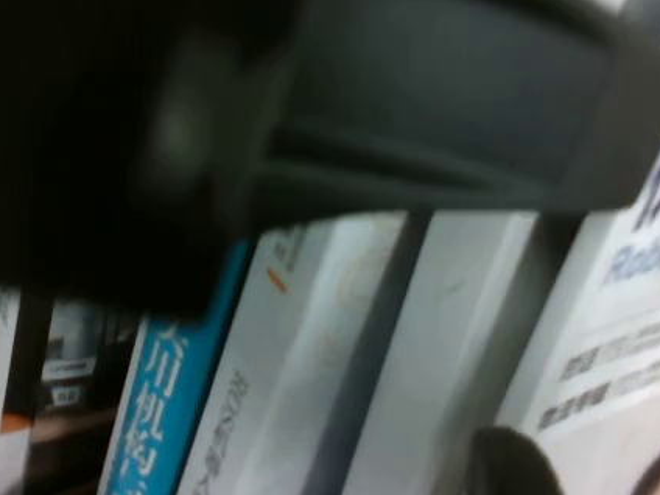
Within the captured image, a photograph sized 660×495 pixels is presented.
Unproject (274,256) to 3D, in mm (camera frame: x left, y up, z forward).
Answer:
(9, -1, 150)

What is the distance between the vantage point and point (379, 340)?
0.533 feet

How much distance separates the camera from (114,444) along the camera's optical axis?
0.630 ft

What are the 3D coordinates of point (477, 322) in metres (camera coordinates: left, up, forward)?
(-0.022, -0.011, 0.144)

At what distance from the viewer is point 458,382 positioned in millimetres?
148

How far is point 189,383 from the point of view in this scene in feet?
0.55

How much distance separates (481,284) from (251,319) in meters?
0.04

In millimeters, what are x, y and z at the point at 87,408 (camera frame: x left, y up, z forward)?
(62, -41, 238)

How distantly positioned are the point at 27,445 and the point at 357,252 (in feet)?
0.42

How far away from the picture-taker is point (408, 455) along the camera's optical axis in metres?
0.16

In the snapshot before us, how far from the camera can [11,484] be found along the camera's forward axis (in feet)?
0.78

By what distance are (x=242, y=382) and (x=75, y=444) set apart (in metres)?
0.10

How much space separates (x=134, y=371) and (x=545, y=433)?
0.250 ft

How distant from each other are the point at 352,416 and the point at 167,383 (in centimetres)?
3.4

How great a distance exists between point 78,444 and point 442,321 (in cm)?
13.2

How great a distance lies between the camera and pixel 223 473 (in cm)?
16.7

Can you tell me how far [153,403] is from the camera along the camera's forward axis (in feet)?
0.58

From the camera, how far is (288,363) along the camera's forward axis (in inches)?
5.99
